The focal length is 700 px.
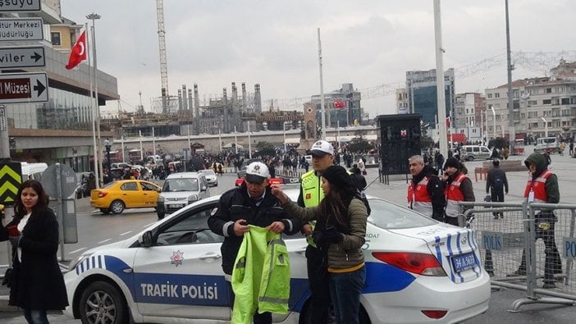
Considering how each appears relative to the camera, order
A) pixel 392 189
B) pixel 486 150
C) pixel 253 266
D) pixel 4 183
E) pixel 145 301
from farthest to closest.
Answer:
pixel 486 150, pixel 392 189, pixel 4 183, pixel 145 301, pixel 253 266

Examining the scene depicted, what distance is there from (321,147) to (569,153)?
245ft

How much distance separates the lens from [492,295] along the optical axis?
8930mm

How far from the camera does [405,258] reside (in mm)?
6055

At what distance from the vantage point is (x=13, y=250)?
718 centimetres

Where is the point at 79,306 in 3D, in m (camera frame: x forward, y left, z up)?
(7.63, 2.27, -1.57)

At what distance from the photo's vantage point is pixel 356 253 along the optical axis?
5574 millimetres

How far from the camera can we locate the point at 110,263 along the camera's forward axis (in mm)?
7410

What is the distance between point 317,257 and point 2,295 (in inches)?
231

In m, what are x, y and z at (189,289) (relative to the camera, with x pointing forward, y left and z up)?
(6.99, 0.99, -1.27)

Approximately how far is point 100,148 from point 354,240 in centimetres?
5036

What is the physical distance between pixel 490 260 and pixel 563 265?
1152 millimetres

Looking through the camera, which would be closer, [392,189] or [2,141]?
[2,141]

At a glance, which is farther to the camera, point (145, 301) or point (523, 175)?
point (523, 175)

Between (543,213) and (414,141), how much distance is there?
28.3 metres

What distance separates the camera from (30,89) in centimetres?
1019

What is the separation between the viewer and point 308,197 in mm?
6176

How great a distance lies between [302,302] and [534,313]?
3.07m

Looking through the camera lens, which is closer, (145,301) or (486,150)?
(145,301)

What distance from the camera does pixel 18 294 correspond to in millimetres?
6449

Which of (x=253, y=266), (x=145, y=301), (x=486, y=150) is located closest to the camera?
(x=253, y=266)

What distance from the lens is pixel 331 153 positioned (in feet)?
20.3

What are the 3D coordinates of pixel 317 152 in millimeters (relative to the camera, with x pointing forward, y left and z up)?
(6129, -255, 86)
